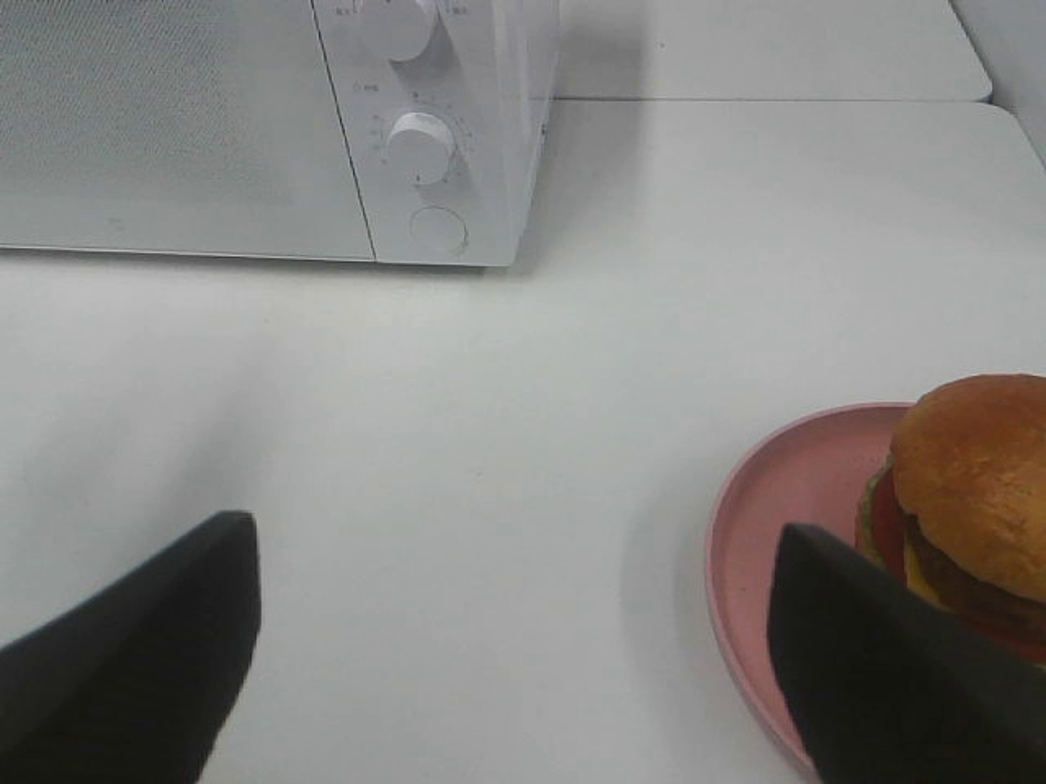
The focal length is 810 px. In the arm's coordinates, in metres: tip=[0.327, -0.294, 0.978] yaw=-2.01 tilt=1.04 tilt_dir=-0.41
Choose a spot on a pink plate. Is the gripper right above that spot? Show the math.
Pink plate: at (808, 474)
Where the gripper would land: below the image
Offset right in the image ~ 0.125 m
Offset up in the image ~ 0.162 m
Image right, in the arm's axes = (cos(yaw), sin(yaw)) = (cos(-2.01), sin(-2.01)) = (-0.425, -0.905)
Image up, in the arm's axes = (-sin(yaw), cos(yaw)) = (0.905, -0.425)
Move = offset right * image right + offset up * image up = 0.125 * (-0.425, -0.905) + 0.162 * (0.905, -0.425) = (0.093, -0.182) m
Target = tip + move = (0.327, -0.294) + (0.093, -0.182) = (0.420, -0.476) m
Distance to move = sqrt(0.093**2 + (-0.182)**2) = 0.204 m
Lined up (within 0.02 m)? 0.204 >= 0.02, so no
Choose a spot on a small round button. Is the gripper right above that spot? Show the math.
Small round button: at (437, 227)
Where the gripper would land: below the image
Offset right in the image ~ -0.064 m
Offset up in the image ~ 0.346 m
Image right, in the arm's axes = (cos(yaw), sin(yaw)) = (cos(-2.01), sin(-2.01)) = (-0.425, -0.905)
Image up, in the arm's axes = (-sin(yaw), cos(yaw)) = (0.905, -0.425)
Move = offset right * image right + offset up * image up = -0.064 * (-0.425, -0.905) + 0.346 * (0.905, -0.425) = (0.340, -0.089) m
Target = tip + move = (0.327, -0.294) + (0.340, -0.089) = (0.667, -0.383) m
Distance to move = sqrt(0.340**2 + (-0.089)**2) = 0.351 m
Lined up (within 0.02 m)? 0.351 >= 0.02, so no
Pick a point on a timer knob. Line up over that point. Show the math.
Timer knob: at (397, 28)
Where the gripper would land: below the image
Offset right in the image ~ -0.066 m
Offset up in the image ~ 0.338 m
Image right, in the arm's axes = (cos(yaw), sin(yaw)) = (cos(-2.01), sin(-2.01)) = (-0.425, -0.905)
Image up, in the arm's axes = (-sin(yaw), cos(yaw)) = (0.905, -0.425)
Move = offset right * image right + offset up * image up = -0.066 * (-0.425, -0.905) + 0.338 * (0.905, -0.425) = (0.334, -0.084) m
Target = tip + move = (0.327, -0.294) + (0.334, -0.084) = (0.661, -0.378) m
Distance to move = sqrt(0.334**2 + (-0.084)**2) = 0.344 m
Already lined up (within 0.02 m)? 0.344 >= 0.02, so no
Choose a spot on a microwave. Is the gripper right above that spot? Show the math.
Microwave: at (263, 129)
Where the gripper would land: below the image
Offset right in the image ~ -0.156 m
Offset up in the image ~ 0.360 m
Image right, in the arm's axes = (cos(yaw), sin(yaw)) = (cos(-2.01), sin(-2.01)) = (-0.425, -0.905)
Image up, in the arm's axes = (-sin(yaw), cos(yaw)) = (0.905, -0.425)
Move = offset right * image right + offset up * image up = -0.156 * (-0.425, -0.905) + 0.360 * (0.905, -0.425) = (0.392, -0.012) m
Target = tip + move = (0.327, -0.294) + (0.392, -0.012) = (0.719, -0.306) m
Distance to move = sqrt(0.392**2 + (-0.012)**2) = 0.392 m
Lined up (within 0.02 m)? 0.392 >= 0.02, so no
